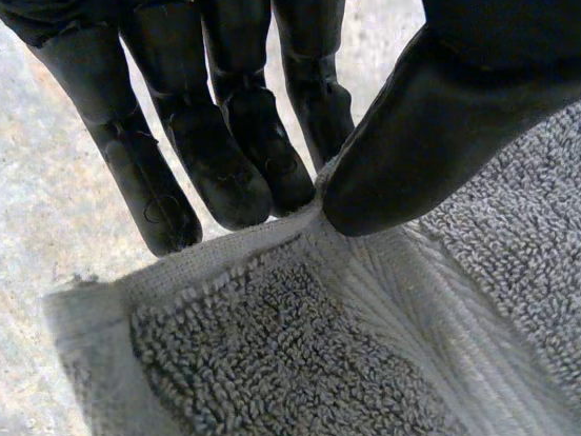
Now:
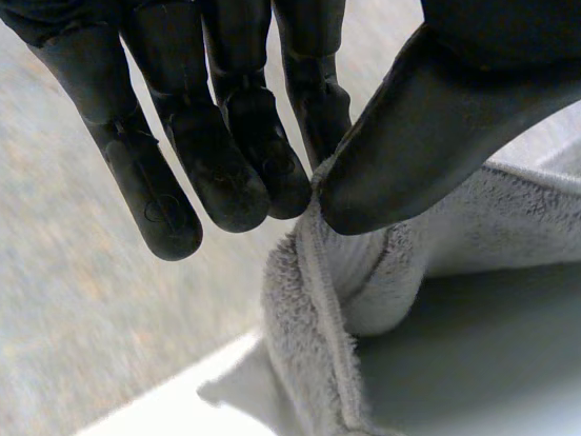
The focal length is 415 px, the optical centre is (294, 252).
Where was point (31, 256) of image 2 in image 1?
[105, 271]
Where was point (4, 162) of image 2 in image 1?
[79, 184]
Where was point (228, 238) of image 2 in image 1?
hidden
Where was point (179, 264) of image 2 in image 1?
hidden
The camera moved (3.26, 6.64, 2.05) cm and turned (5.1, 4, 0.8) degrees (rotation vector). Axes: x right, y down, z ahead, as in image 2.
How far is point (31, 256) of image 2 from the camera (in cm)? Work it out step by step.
In image 1: (105, 271)
Lens distortion: small
With the camera's turn undone = (105, 271) rotated by (-5.1, -4, -0.8) degrees = (68, 313)
Parallax in y = 313 − 256 = 57 px
Pixels from centre = 313 − 252 = 61 px
Depth = (focal length × move down − pixels from centre × move ahead) ÷ parallax = (415 × 6.64 − 61 × 2.05) ÷ 57 = (2755.6 − 125.05) ÷ 57 = 2630.55 ÷ 57 = 46.2 cm
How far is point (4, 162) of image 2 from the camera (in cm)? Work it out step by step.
In image 1: (79, 184)
Lens distortion: small
With the camera's turn undone = (79, 184) rotated by (-5.1, -4, -0.8) degrees = (43, 223)
Parallax in y = 223 − 162 = 61 px
Pixels from centre = 223 − 252 = -29 px
Depth = (focal length × move down − pixels from centre × move ahead) ÷ parallax = (415 × 6.64 − (-29) × 2.05) ÷ 61 = (2755.6 − (-59.45)) ÷ 61 = 2815.05 ÷ 61 = 46.1 cm
